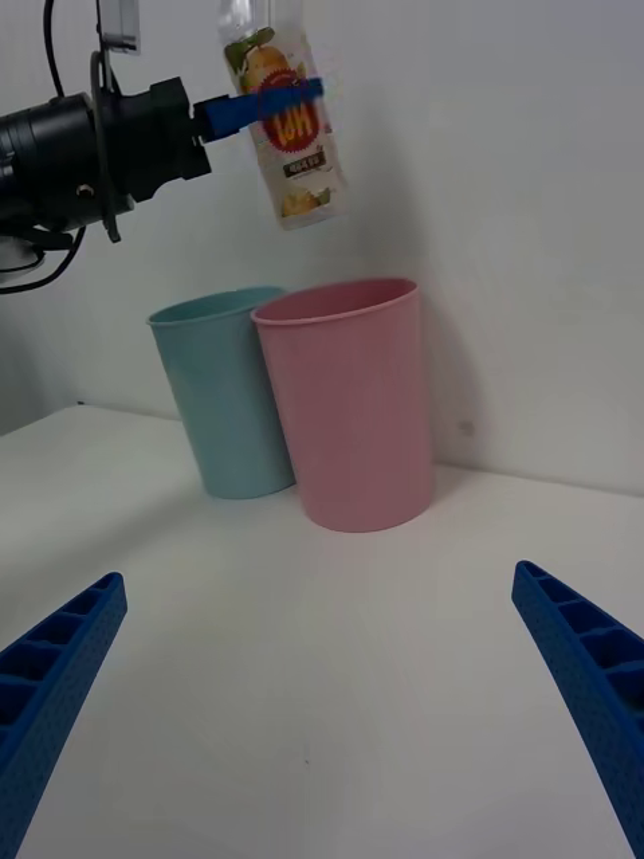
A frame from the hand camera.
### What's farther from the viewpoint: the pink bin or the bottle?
The pink bin.

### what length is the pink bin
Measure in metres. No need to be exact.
0.27 m.

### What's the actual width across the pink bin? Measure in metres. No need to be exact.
0.14 m.

